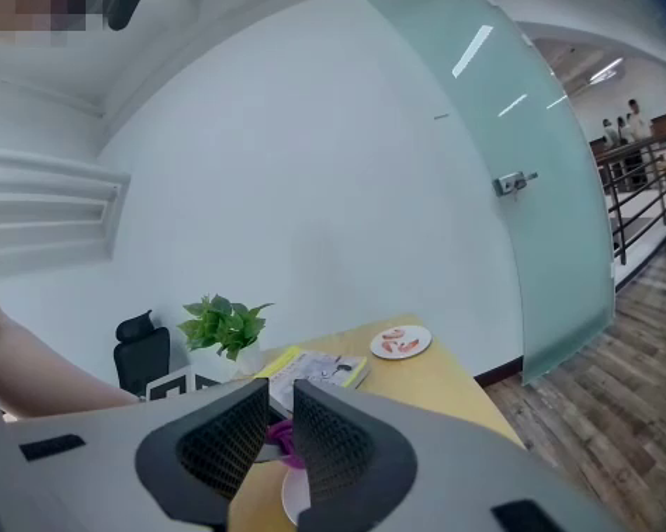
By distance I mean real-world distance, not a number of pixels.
<question>Distance from pixel [128, 303] to pixel [135, 381]?</question>
<answer>0.606 m</answer>
<question>Please report the distance between the lens and pixel [437, 124].</question>
<answer>0.891 m</answer>
<question>Estimate how far pixel [240, 264] lies from pixel [187, 146] in the physical scene.</question>
<answer>0.799 m</answer>
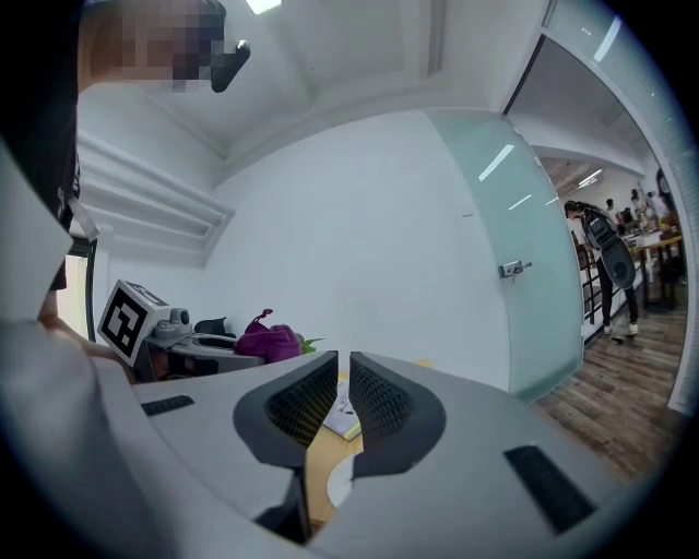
<question>Distance from pixel [241, 286] to pixel [229, 329]?</question>
<answer>0.402 m</answer>
<question>Please report the distance between the lens and pixel [399, 336].</question>
<answer>0.932 m</answer>
<question>Estimate how far pixel [399, 268] lies from pixel [288, 143] in the physical scene.</question>
<answer>1.709 m</answer>
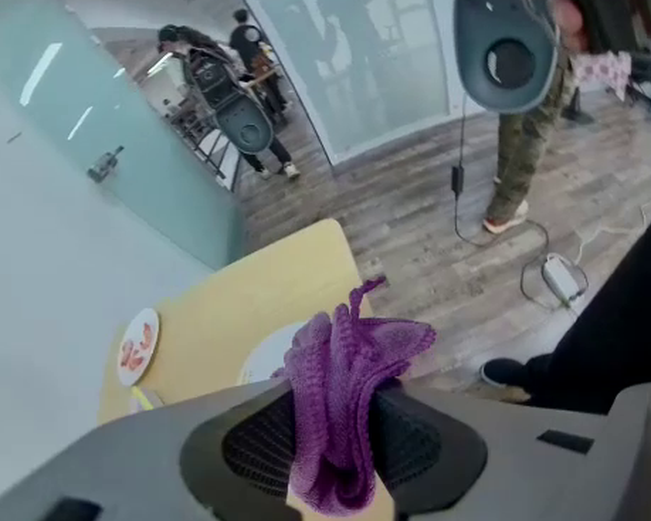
<question>Distance from pixel [372, 391] to pixel [341, 80]?</question>
<answer>1.804 m</answer>
<question>Please report the distance between the lens and pixel [334, 182].</question>
<answer>1.641 m</answer>
<question>Estimate how far pixel [334, 182] lies from pixel [202, 354] in the physical scene.</question>
<answer>1.590 m</answer>
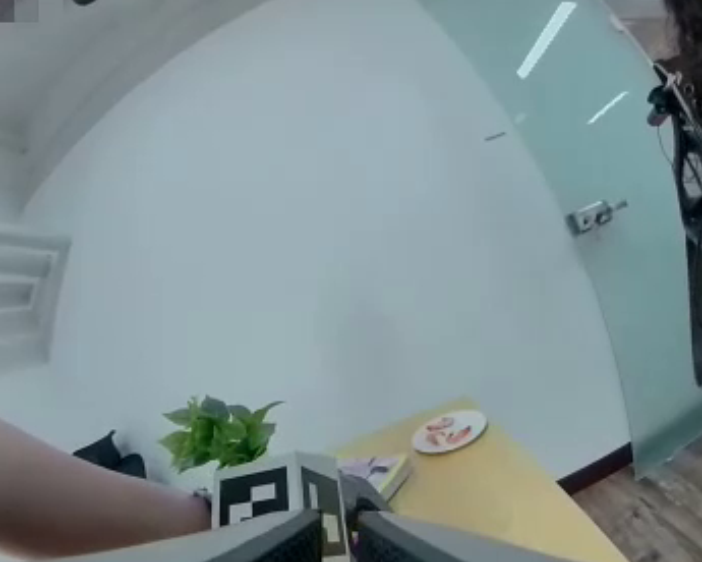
<question>Distance from pixel [556, 225] to pixel [247, 404]?</question>
<answer>1.298 m</answer>
<question>Please report the distance between the lens and pixel [548, 542].</question>
<answer>0.207 m</answer>
<question>Estimate how far pixel [106, 414] lies from pixel [548, 542] in the physical scene.</question>
<answer>1.710 m</answer>
